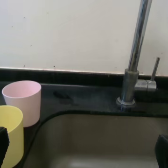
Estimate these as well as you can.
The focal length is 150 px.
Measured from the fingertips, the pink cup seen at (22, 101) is 22.7 centimeters away.
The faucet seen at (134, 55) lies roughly 33.0 centimeters from the fingertips.
